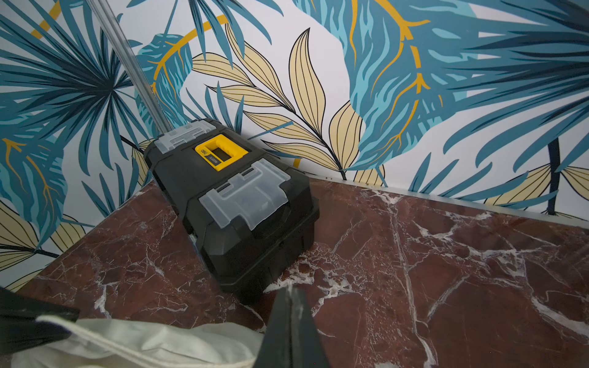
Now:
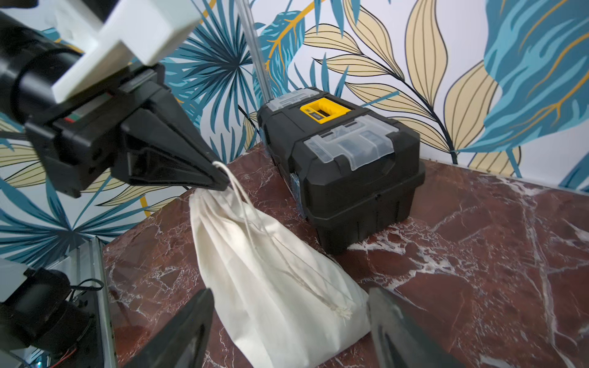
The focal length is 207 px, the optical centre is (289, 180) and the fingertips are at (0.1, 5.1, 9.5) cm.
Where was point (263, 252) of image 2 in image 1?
out of view
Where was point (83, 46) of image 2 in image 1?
out of view
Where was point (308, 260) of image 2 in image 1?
[207, 356]
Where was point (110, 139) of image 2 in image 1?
out of view
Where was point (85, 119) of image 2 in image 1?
out of view
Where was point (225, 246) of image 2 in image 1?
out of view
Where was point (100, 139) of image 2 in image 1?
out of view
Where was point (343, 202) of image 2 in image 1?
[248, 260]
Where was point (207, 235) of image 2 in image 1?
out of view
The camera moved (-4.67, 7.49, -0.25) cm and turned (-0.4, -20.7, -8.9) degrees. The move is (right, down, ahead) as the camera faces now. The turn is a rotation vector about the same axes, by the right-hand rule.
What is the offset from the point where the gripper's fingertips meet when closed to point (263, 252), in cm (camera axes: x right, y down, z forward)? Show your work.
Same point in image 1: out of view, so can't triangulate
Depth ≈ 20.1 cm
Right of the camera ≈ -2.5 cm
Down from the camera ≈ 6.5 cm
Offset = (right, down, depth) - fingertips = (-2.5, 6.5, 20.1) - (0.1, 5.1, 9.5) = (-2.6, 1.4, 10.6) cm
Between the fingers? no
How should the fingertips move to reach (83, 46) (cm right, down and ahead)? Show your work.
Same point in image 1: out of view, so can't triangulate
Depth ≈ 10.7 cm
Right of the camera ≈ -10.7 cm
Down from the camera ≈ -6.5 cm
Offset = (right, down, depth) - fingertips = (-10.7, -6.5, 10.7) - (0.1, 5.1, 9.5) = (-10.8, -11.6, 1.2) cm
Between the fingers? no
